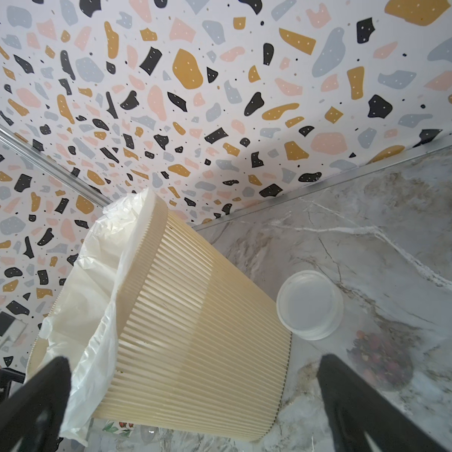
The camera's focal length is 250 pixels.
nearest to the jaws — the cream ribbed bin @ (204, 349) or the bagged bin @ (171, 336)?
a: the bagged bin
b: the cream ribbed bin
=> a: the bagged bin
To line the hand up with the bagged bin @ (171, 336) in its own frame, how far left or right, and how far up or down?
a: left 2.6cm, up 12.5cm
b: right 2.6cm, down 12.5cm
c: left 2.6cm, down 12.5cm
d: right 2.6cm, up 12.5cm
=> c: left 2.6cm, down 12.5cm
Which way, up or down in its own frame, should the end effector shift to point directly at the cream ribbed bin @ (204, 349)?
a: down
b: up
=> a: down
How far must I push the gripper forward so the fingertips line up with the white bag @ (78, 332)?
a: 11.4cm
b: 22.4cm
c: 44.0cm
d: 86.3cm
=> b: 22.4cm
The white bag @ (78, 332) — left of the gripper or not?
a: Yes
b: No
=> a: Yes
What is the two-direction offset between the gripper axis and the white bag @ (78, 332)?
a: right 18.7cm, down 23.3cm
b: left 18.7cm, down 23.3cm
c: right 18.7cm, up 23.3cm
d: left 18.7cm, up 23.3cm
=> b: left 18.7cm, down 23.3cm
